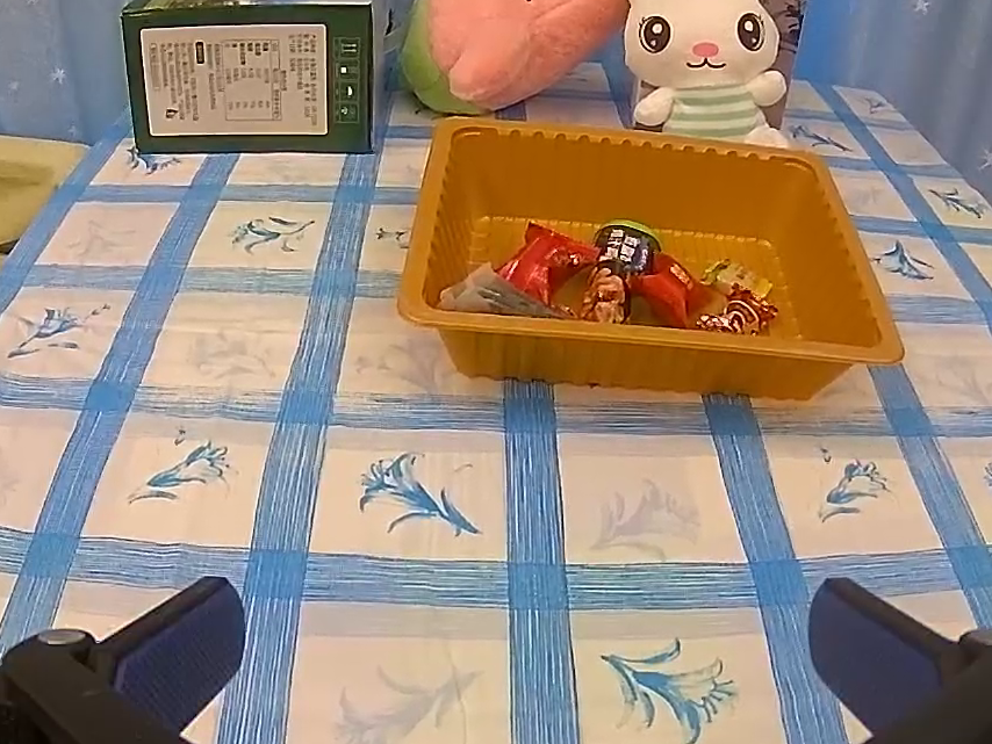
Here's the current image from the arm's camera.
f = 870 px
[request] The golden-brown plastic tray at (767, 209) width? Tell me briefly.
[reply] Close to 27.4 centimeters.
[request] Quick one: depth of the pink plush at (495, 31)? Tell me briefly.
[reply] Looks like 67.6 centimeters.
